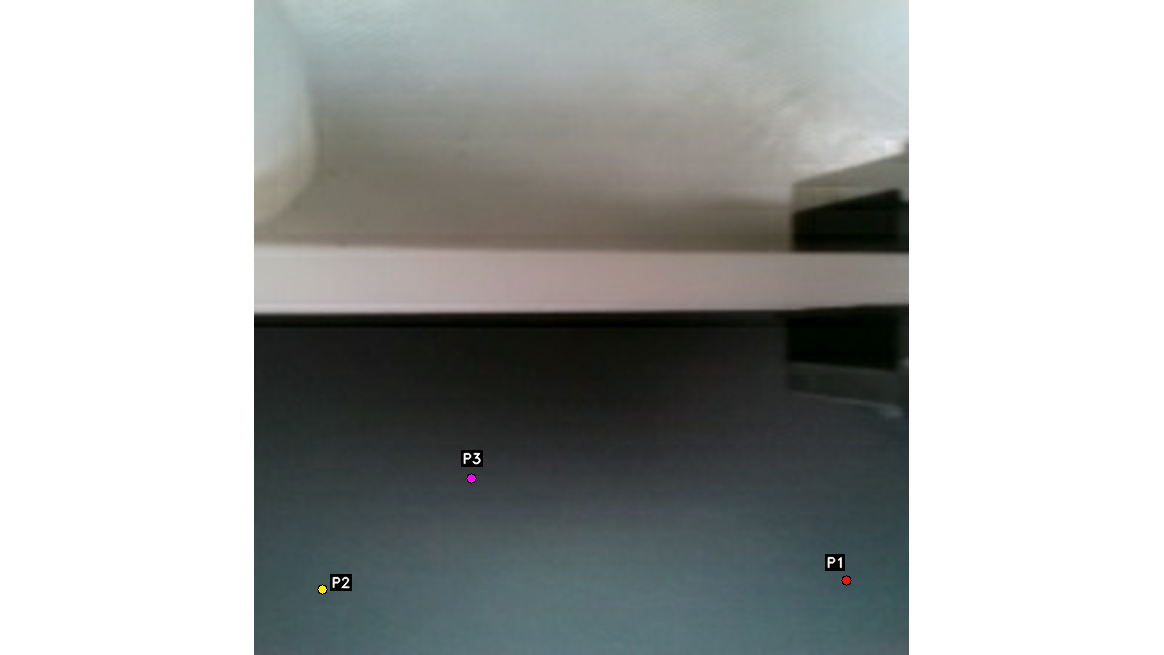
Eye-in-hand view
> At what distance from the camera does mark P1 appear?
About 0.114 metres
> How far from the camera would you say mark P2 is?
About 0.096 metres
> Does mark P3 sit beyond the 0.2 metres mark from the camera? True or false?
False
